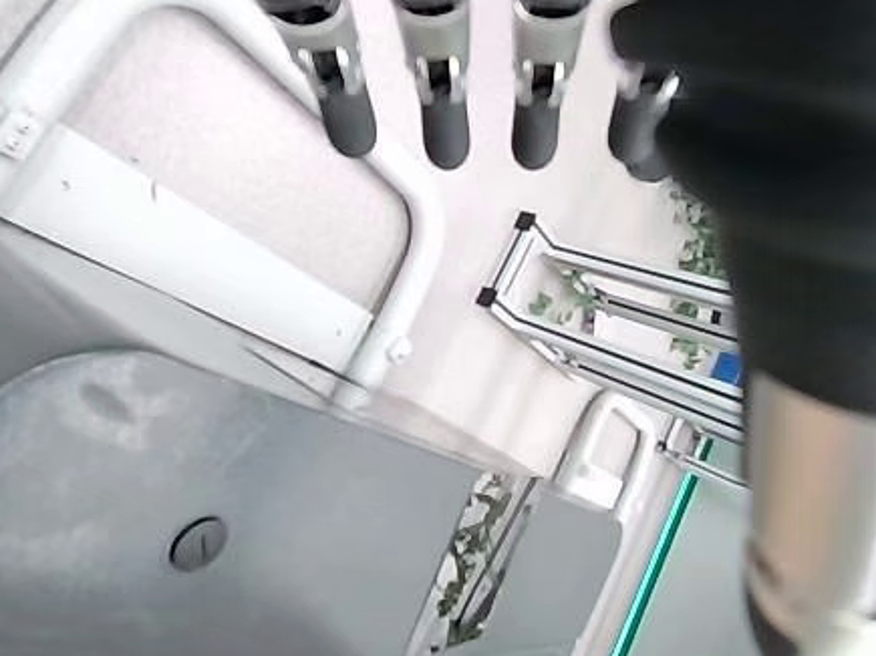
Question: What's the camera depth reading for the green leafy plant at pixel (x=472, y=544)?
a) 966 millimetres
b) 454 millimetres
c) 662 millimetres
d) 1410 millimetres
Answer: b

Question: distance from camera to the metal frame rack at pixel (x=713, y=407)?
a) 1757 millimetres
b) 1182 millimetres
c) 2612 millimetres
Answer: b

